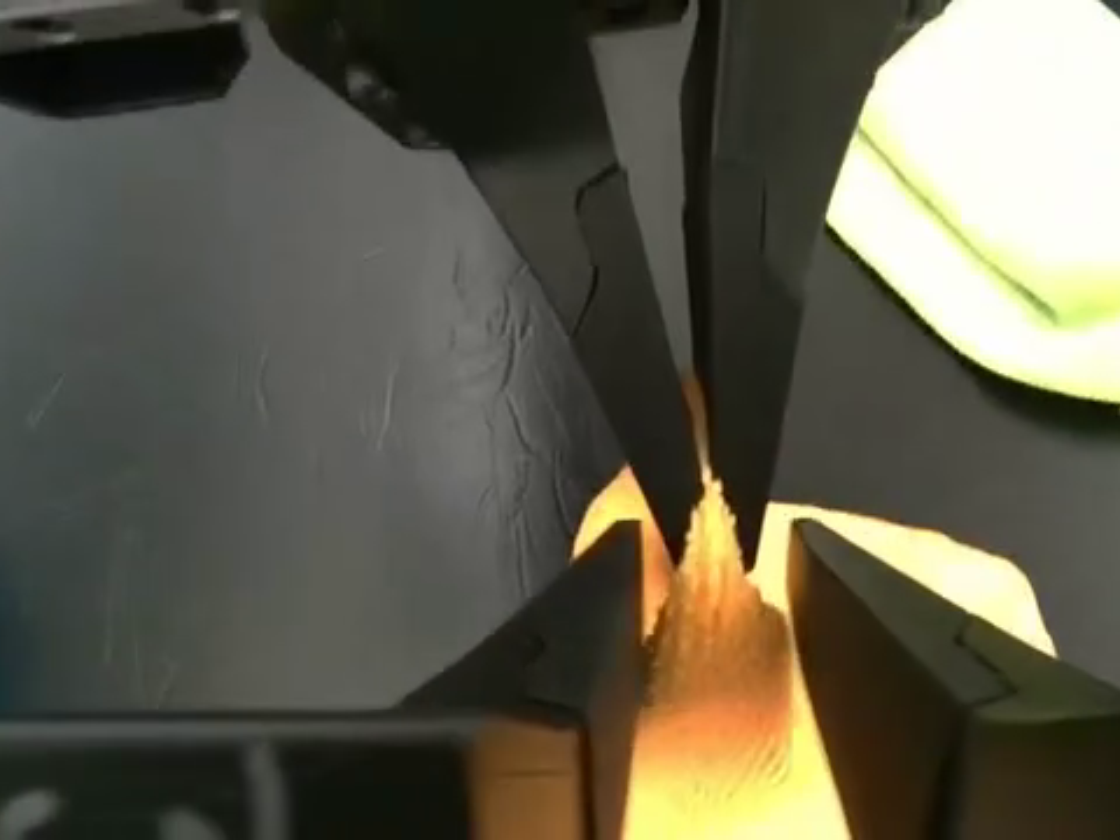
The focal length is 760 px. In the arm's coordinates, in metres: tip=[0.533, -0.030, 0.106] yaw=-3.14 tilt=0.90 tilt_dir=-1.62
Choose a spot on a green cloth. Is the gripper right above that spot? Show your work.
Green cloth: at (1034, 208)
Where the gripper would land: (719, 559)
Error right in the image ~ 0.119 m
Error up in the image ~ 0.147 m
Image right, in the arm's axes = (cos(yaw), sin(yaw)) = (cos(-3.14), sin(-3.14)) = (-1.000, -0.002)
Image up, in the arm's axes = (-sin(yaw), cos(yaw)) = (0.002, -1.000)
Move = error right * image right + error up * image up = 0.119 * (-1.000, -0.002) + 0.147 * (0.002, -1.000) = (-0.119, -0.147) m
Target = tip + move = (0.533, -0.030) + (-0.119, -0.147) = (0.414, -0.177) m
Distance to move = sqrt((-0.119)**2 + (-0.147)**2) = 0.189 m
Lined up (within 0.02 m)? 0.189 >= 0.02, so no
